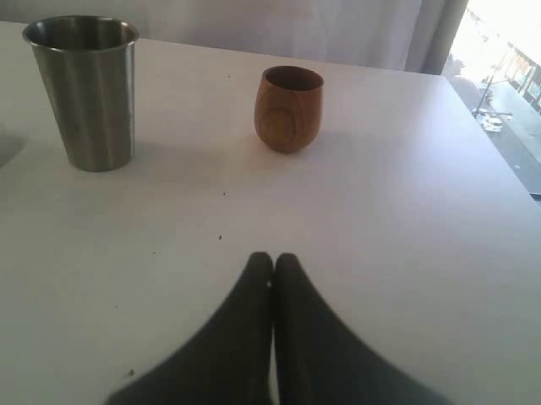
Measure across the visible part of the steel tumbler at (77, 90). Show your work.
Real size: about 13.5 cm
Opposite edges: (75, 166), (80, 16)
Apparent size = sqrt((80 - 75)^2 + (166 - 16)^2) = 150 px
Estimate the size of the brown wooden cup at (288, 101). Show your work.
Real size: about 9.6 cm
Opposite edges: (285, 153), (291, 65)
Apparent size = sqrt((291 - 285)^2 + (153 - 65)^2) = 88 px
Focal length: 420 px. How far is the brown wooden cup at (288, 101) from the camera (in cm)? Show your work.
Distance = focal length * real size / apparent size = 420 * 9.6 / 88 = 45.8 cm
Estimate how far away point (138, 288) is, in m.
0.296
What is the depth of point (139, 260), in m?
0.317
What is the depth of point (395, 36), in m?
0.736
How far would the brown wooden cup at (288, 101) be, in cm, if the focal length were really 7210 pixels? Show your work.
Distance = focal length * real size / apparent size = 7210 * 9.6 / 88 = 786.5 cm
